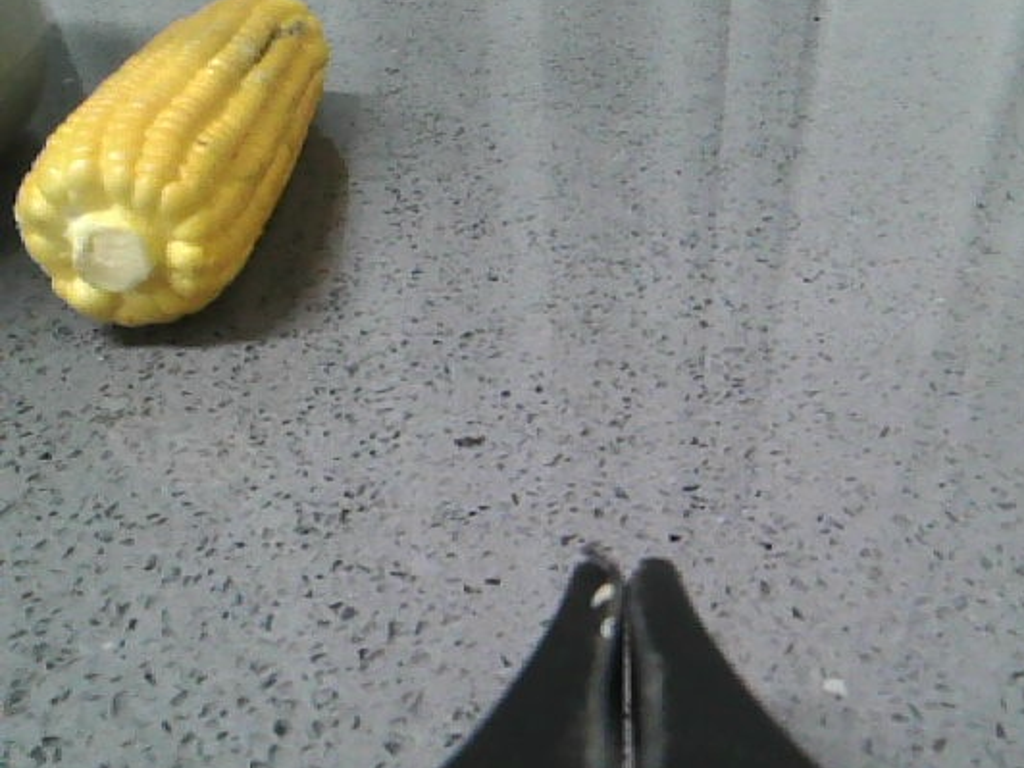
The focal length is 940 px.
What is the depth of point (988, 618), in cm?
16.6
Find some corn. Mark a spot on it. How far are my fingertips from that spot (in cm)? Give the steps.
Where the fingertips would meet: pixel (628, 626), depth ≈ 11.7 cm
Corn: pixel (176, 149), depth ≈ 20.6 cm
Forward = object depth - fingertip depth = 20.6 - 11.7 = 8.9 cm
Right of the fingertips ≈ -9.8 cm
Down from the fingertips ≈ -8.0 cm
Total distance = sqrt(forward^2 + right^2 + down^2) = sqrt(8.9^2 + (-9.8)^2 + (-8.0)^2) = 15.5 cm
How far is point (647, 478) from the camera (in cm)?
19.2
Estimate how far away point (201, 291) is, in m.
0.21
